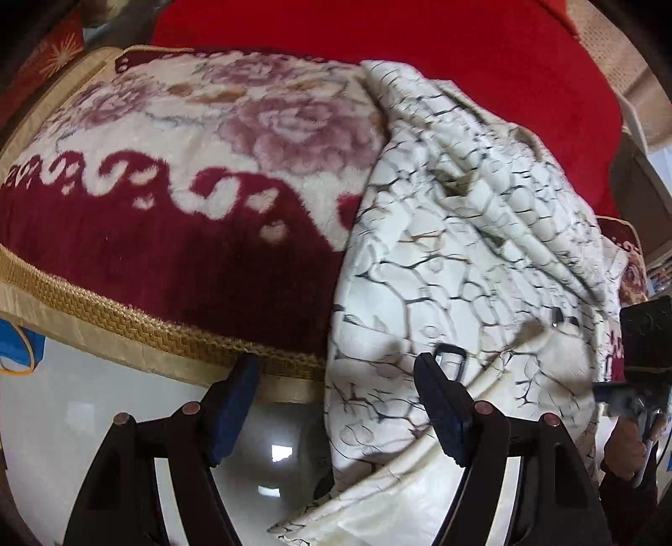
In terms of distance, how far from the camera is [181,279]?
5.96 inches

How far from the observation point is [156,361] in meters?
0.18

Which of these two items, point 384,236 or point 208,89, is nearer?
point 384,236

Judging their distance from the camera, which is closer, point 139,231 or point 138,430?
point 138,430

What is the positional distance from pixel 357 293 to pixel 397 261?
3.6 cm

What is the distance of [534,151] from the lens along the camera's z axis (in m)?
0.29

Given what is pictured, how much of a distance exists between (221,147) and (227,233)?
0.08 metres

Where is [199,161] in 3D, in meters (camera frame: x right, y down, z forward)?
(-0.103, -0.097, 0.162)

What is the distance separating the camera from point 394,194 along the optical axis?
0.17 metres

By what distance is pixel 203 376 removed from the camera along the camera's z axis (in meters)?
0.20

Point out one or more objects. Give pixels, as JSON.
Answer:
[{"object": "red cover", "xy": [462, 46]}]

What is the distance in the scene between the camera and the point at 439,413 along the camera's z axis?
82mm

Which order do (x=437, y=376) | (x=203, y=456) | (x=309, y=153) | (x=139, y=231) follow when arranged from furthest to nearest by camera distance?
1. (x=309, y=153)
2. (x=139, y=231)
3. (x=437, y=376)
4. (x=203, y=456)

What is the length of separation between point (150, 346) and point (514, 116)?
742 mm

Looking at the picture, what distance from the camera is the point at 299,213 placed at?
0.17 meters

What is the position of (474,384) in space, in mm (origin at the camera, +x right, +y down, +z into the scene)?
(91, 62, 140)

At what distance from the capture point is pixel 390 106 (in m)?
0.20

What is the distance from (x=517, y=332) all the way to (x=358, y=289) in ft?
0.47
